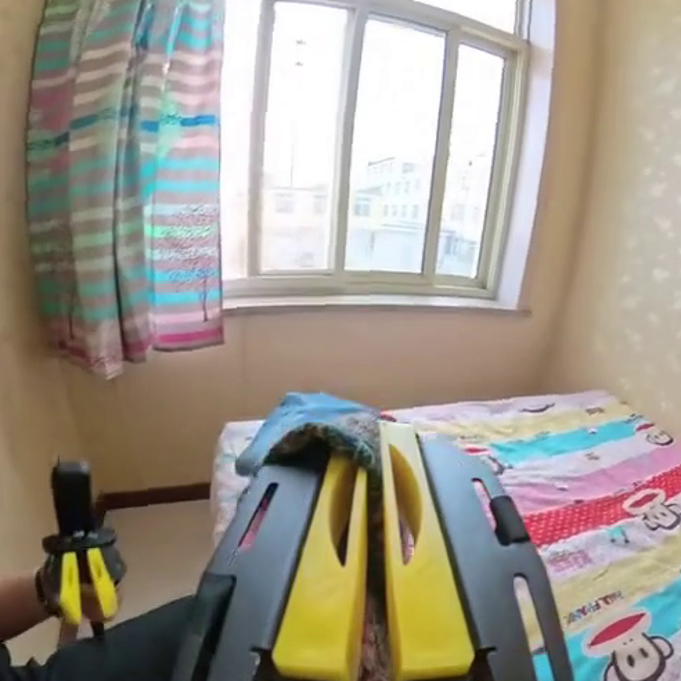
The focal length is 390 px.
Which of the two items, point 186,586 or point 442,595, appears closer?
point 442,595

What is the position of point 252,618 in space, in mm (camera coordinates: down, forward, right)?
(48, 56, -17)

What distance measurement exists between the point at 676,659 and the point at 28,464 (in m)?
1.97

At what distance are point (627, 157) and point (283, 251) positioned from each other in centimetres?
167.7

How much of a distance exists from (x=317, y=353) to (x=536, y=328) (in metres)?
1.16

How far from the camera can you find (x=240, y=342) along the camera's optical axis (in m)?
1.58

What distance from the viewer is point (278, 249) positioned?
172.8cm

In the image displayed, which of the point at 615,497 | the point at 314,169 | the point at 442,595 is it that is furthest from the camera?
the point at 314,169

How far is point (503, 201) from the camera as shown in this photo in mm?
1882

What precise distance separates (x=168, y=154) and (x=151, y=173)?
0.08 meters

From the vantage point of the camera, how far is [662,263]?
133.8cm

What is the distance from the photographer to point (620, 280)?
5.125 feet

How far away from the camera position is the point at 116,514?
1.58m

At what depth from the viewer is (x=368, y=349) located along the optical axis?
1729 millimetres

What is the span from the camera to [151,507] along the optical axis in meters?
1.65

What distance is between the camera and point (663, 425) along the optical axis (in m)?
1.29

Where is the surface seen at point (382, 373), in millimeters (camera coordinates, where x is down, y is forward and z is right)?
(146, 1774, 193)

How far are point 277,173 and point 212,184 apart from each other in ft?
1.30

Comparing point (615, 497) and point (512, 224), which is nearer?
point (615, 497)

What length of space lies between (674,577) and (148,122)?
6.719 ft

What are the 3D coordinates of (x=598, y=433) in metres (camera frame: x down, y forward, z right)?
(0.311, 1.252, 0.990)

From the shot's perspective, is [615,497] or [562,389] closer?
[615,497]

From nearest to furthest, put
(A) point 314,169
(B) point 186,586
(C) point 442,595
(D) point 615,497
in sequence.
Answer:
(C) point 442,595
(D) point 615,497
(B) point 186,586
(A) point 314,169
